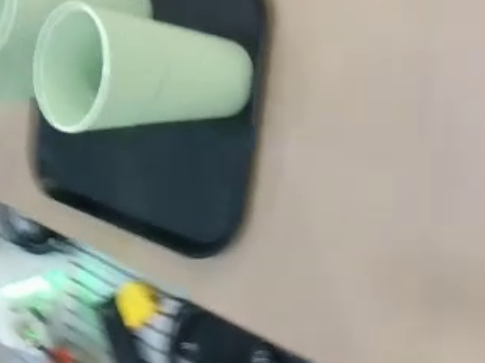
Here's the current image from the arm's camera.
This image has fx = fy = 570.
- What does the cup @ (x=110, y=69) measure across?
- roughly 7.4cm
